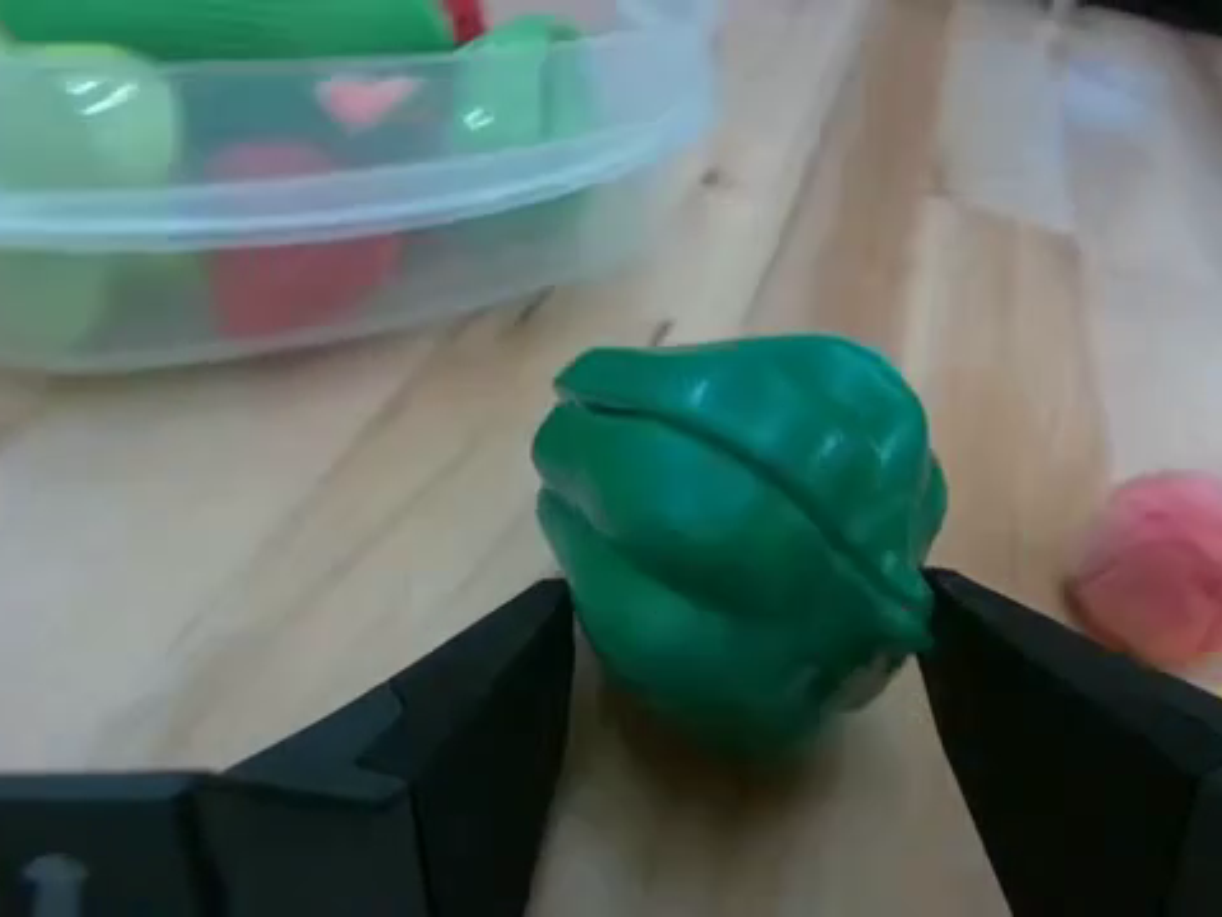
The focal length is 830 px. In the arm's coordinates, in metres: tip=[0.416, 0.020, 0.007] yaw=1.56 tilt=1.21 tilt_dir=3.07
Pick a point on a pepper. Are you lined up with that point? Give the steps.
Pepper: pixel (739, 533)
Spot straight below the gripper: (741, 611)
Offset right in the picture ≈ -0.007 m
Offset up in the picture ≈ -0.011 m, ignoring height (the point only appears above the landing spot because of the viewpoint)
Picture right, in the arm's axes = (cos(yaw), sin(yaw)) = (cos(1.56), sin(1.56)) = (0.011, 1.000)
Picture up, in the arm's axes = (-sin(yaw), cos(yaw)) = (-1.000, 0.011)
Move = offset right × picture right + offset up × picture up = -0.007 × (0.011, 1.000) + (-0.011) × (-1.000, 0.011) = (0.011, -0.007) m
New position = tip + move = (0.416, 0.020) + (0.011, -0.007) = (0.427, 0.013) m
Length of the move = √(0.011² + (-0.007)²) = 0.013 m
Lined up (within 0.02 m)? 0.013 < 0.02, so yes
